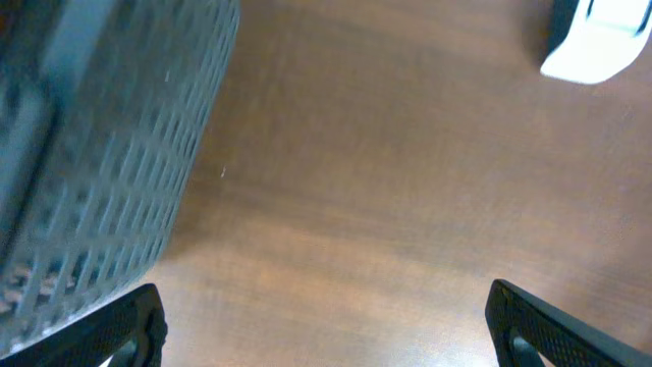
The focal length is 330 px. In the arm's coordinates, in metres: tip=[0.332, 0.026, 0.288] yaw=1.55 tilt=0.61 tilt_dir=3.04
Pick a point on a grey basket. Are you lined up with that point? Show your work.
Grey basket: pixel (114, 62)
Going straight down, the gripper lands at: (312, 250)
Gap right in the image: about -0.099 m
Gap up in the image: about 0.099 m
Image right, in the arm's axes = (cos(yaw), sin(yaw)) = (cos(1.55), sin(1.55)) = (0.021, 1.000)
Image up, in the arm's axes = (-sin(yaw), cos(yaw)) = (-1.000, 0.021)
Move = gap right * image right + gap up * image up = -0.099 * (0.021, 1.000) + 0.099 * (-1.000, 0.021) = (-0.101, -0.097) m
Goal = tip + move = (0.332, 0.026) + (-0.101, -0.097) = (0.231, -0.071) m
Distance to move = sqrt((-0.101)^2 + (-0.097)^2) = 0.140 m
Lined up (within 0.02 m)? 0.140 >= 0.02, so no
